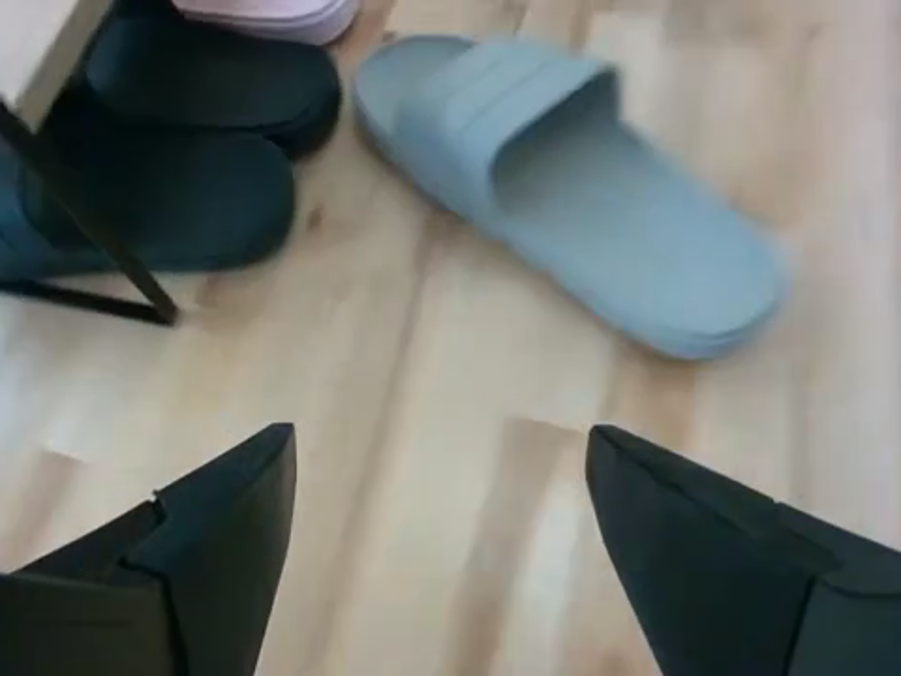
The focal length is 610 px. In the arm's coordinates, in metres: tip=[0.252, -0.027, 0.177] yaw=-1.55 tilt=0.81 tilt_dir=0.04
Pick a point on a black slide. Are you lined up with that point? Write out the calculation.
Black slide: at (184, 76)
Going straight down, the gripper lands at: (422, 568)
Error right in the picture ~ -0.134 m
Error up in the picture ~ 0.271 m
Picture right, in the arm's axes = (cos(yaw), sin(yaw)) = (cos(-1.55), sin(-1.55)) = (0.021, -1.000)
Picture up, in the arm's axes = (-sin(yaw), cos(yaw)) = (1.000, 0.021)
Move = error right * picture right + error up * picture up = -0.134 * (0.021, -1.000) + 0.271 * (1.000, 0.021) = (0.268, 0.140) m
Target = tip + move = (0.252, -0.027) + (0.268, 0.140) = (0.520, 0.113) m
Length of the move = sqrt(0.268**2 + 0.140**2) = 0.302 m
Lined up (within 0.02 m)? 0.302 >= 0.02, so no
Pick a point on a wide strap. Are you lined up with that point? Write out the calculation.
Wide strap: at (505, 83)
Going straight down, the gripper lands at: (422, 568)
Error right in the picture ~ 0.044 m
Error up in the picture ~ 0.214 m
Picture right, in the arm's axes = (cos(yaw), sin(yaw)) = (cos(-1.55), sin(-1.55)) = (0.021, -1.000)
Picture up, in the arm's axes = (-sin(yaw), cos(yaw)) = (1.000, 0.021)
Move = error right * picture right + error up * picture up = 0.044 * (0.021, -1.000) + 0.214 * (1.000, 0.021) = (0.215, -0.040) m
Target = tip + move = (0.252, -0.027) + (0.215, -0.040) = (0.467, -0.067) m
Length of the move = sqrt(0.215**2 + (-0.040)**2) = 0.219 m
Lined up (within 0.02 m)? 0.219 >= 0.02, so no
